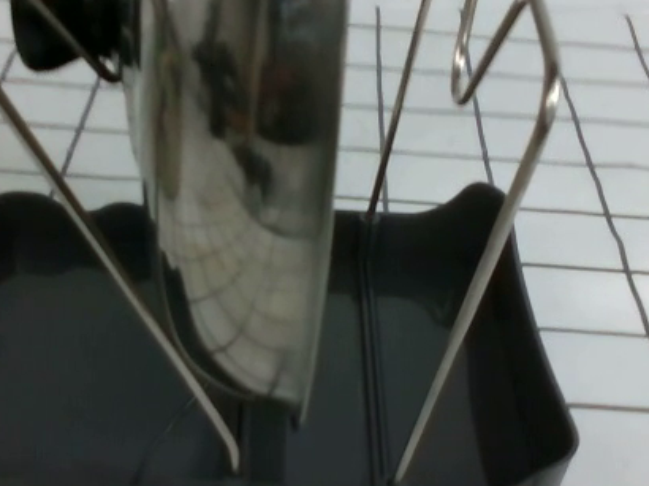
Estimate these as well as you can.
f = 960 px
Pixel (515, 475) from pixel (467, 110), distance, in inches? Digits only. 9.8
Pixel (121, 247) from pixel (599, 369), distance, in inches? Digits only. 7.8
Pixel (496, 208) from pixel (453, 155), distance, in inches? Digits only. 3.4
If I'm looking through this camera, how far away is pixel (121, 247), in inches? Digits only. 15.9
Report the depth value at pixel (86, 413). Answer in inches. Digits only. 12.9
depth of pixel (599, 369)
Answer in inches. Digits only. 14.8
How do pixel (467, 110) and pixel (515, 475) compare, which is closer to the camera? pixel (515, 475)
